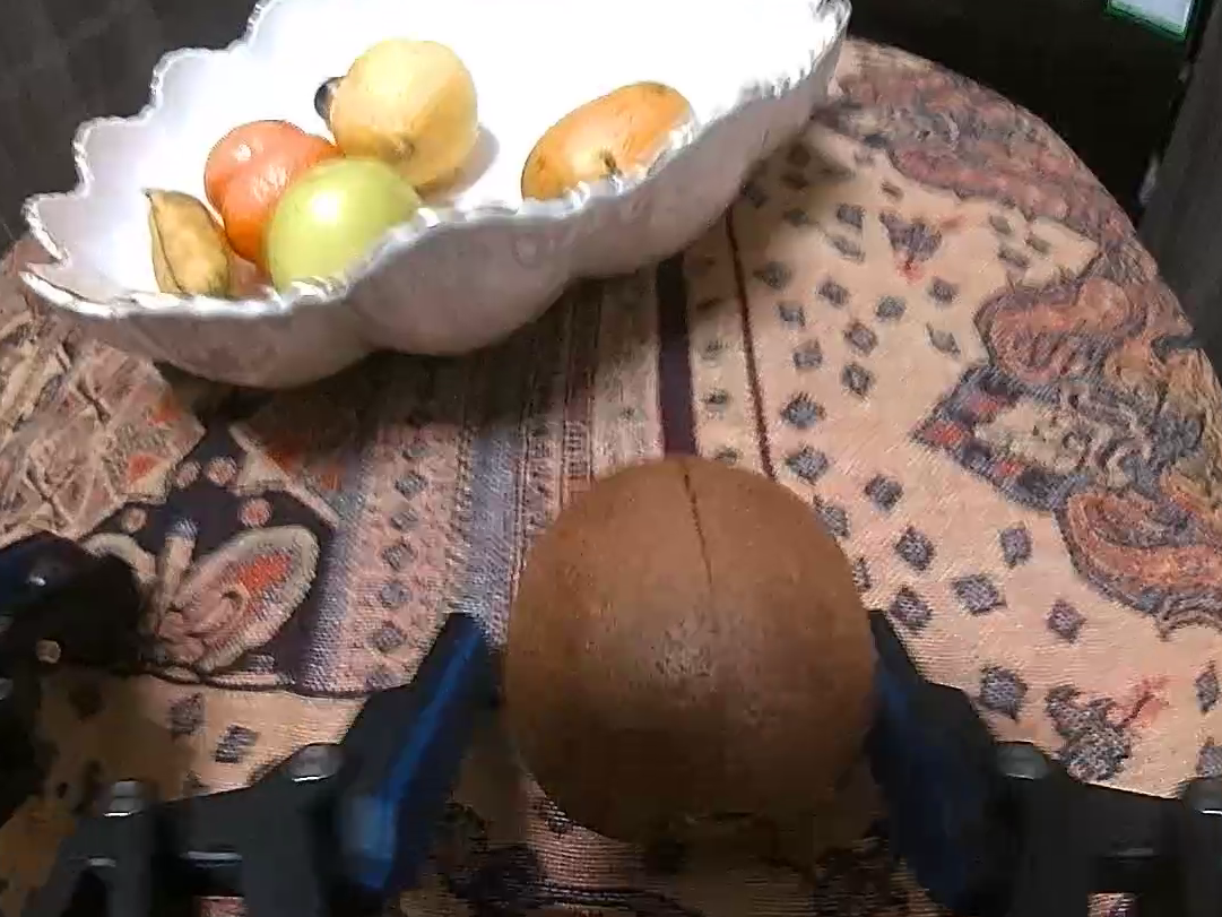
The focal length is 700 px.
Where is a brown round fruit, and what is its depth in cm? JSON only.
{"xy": [687, 663], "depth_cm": 8.3}
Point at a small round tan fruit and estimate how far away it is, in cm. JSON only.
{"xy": [625, 128], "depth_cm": 16.9}
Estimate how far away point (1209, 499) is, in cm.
13.7
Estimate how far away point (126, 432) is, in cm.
18.0
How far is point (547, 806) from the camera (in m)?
0.11
